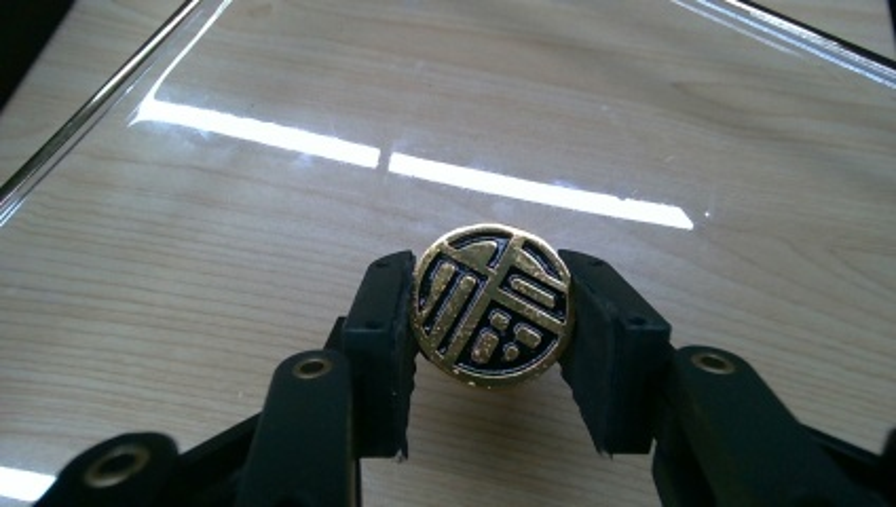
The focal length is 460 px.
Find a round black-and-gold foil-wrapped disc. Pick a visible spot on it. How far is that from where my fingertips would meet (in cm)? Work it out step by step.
Where the fingertips would meet: at (483, 280), depth: about 11.2 cm
Round black-and-gold foil-wrapped disc: at (493, 282), depth: about 8.8 cm
Ahead = object depth - fingertip depth = 8.8 - 11.2 = -2.4 cm
Right of the fingertips: about 0.0 cm
Down from the fingertips: about -0.1 cm
Distance = sqrt(ahead^2 + right^2 + down^2) = sqrt((-2.4)^2 + 0.0^2 + (-0.1)^2) = 2.4 cm
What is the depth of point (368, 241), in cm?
14.4
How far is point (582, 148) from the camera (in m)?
0.16
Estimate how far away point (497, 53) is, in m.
0.17
